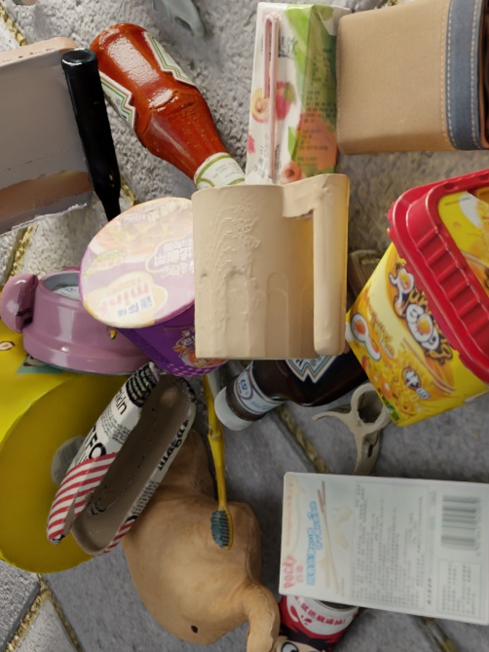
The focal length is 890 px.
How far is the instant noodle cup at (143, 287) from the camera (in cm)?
65.9
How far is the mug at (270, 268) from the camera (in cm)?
55.1
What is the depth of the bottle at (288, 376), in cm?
63.5
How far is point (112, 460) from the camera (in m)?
0.678
